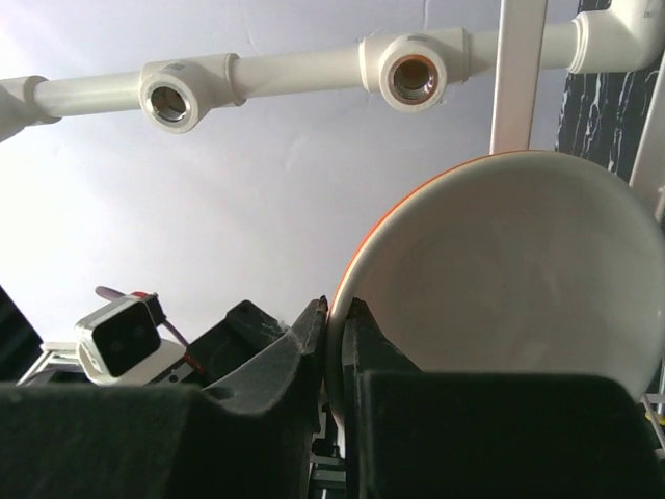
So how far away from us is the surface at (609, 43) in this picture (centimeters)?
around 23.9 centimeters
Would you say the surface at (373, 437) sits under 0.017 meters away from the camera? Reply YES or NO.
NO
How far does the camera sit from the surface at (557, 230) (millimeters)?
around 138 millimeters
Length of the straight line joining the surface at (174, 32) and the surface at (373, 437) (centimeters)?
around 59.1 centimeters
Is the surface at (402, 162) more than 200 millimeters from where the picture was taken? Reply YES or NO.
YES
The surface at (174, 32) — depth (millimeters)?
around 528 millimeters
